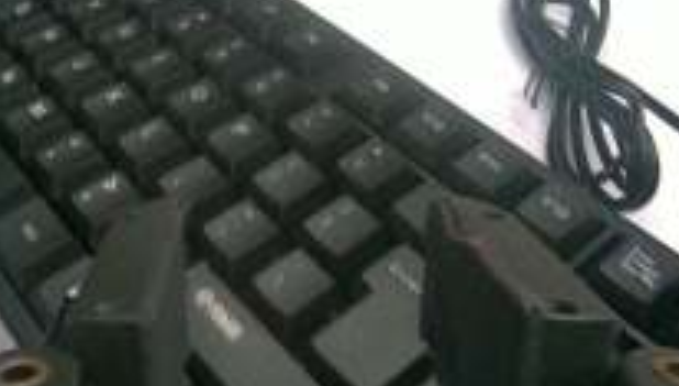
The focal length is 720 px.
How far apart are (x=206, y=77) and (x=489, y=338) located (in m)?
0.144

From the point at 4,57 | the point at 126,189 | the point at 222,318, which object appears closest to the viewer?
the point at 222,318

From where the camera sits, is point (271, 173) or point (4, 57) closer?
point (271, 173)

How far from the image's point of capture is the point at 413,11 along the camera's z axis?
26.7cm

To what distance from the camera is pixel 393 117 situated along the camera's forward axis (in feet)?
0.642

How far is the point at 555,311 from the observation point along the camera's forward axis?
0.076m

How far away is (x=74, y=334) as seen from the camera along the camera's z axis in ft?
0.227

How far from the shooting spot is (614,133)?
20.1 centimetres

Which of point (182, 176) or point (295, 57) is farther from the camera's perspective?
point (295, 57)

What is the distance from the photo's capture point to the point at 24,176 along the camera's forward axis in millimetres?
180

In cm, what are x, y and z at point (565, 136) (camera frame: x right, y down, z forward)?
(6.5, -1.6, 22.1)

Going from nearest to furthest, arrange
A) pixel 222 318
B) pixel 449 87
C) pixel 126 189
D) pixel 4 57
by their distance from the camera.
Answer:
pixel 222 318 < pixel 126 189 < pixel 4 57 < pixel 449 87

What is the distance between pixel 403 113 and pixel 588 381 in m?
0.129

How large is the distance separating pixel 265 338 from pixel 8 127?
0.312 ft

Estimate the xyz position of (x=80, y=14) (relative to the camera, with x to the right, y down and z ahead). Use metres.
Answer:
(-0.081, -0.056, 0.217)

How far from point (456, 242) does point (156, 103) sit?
12.6cm

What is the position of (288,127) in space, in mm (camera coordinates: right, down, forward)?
(-14, -17, 187)

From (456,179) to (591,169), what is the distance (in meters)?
0.052

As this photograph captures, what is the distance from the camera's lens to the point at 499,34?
261mm

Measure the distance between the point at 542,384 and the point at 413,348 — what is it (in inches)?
2.87

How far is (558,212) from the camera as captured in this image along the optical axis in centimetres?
17.3

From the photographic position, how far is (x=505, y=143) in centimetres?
19.1

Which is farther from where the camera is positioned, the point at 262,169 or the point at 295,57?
the point at 295,57
